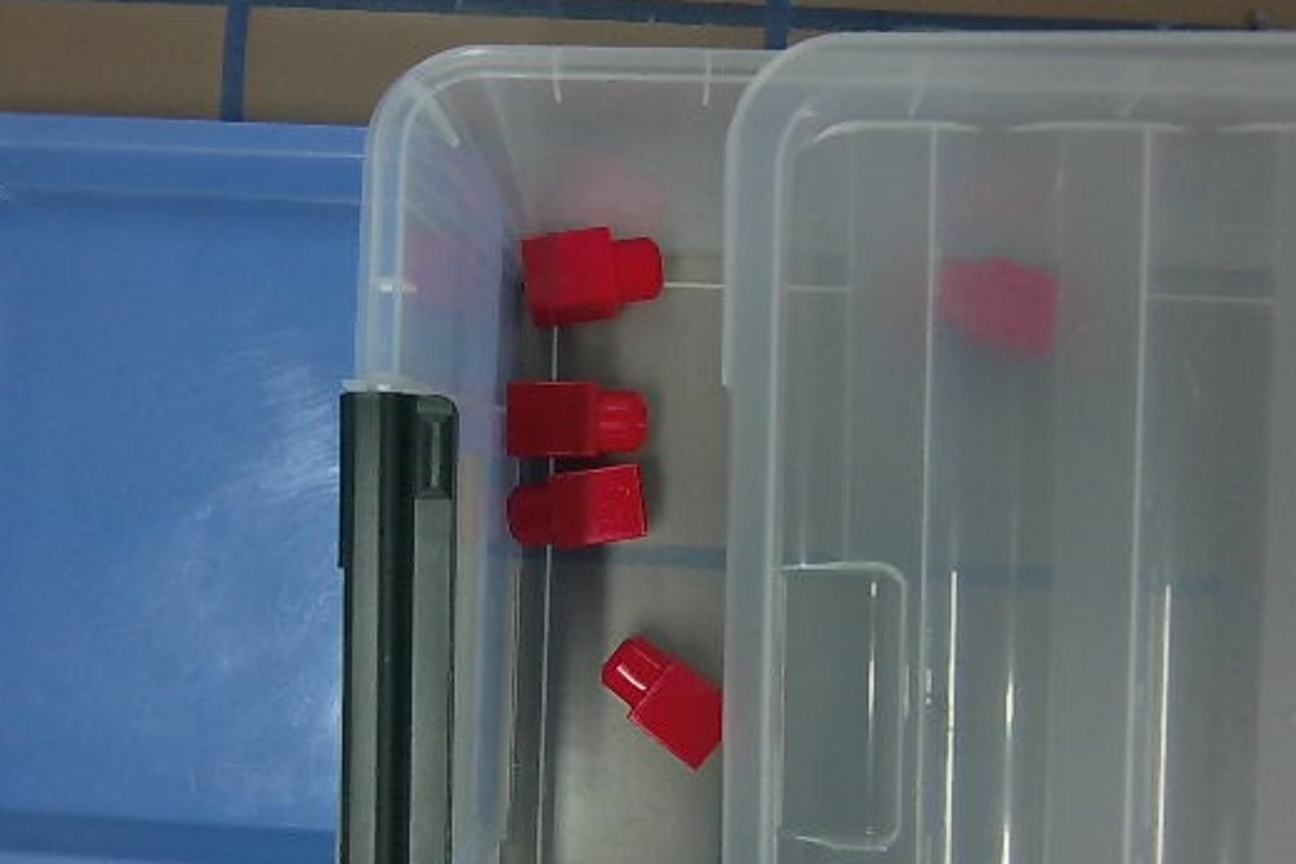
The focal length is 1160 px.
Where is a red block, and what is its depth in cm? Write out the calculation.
Position in the image: (672, 702)
Endpoints: (642, 728), (690, 668)
Size in pixels = sqrt((690 - 642)^2 + (728 - 668)^2) = 77 px
Physical size: about 3.2 cm
Distance = focal length * physical size / size in pixels = 1160 * 3.2 / 77 = 48.2 cm
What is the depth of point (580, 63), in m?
0.333
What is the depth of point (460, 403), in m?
0.406
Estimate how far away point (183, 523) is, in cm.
51.9
